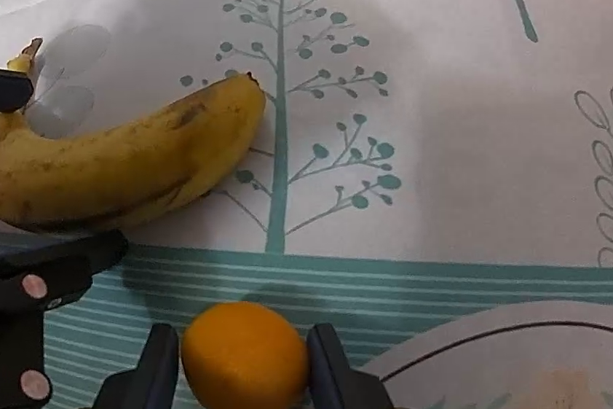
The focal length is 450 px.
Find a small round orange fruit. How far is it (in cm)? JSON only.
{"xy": [245, 361], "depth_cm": 10.6}
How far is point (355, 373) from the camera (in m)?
0.097
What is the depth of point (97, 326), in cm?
15.0
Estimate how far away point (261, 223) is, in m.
0.145
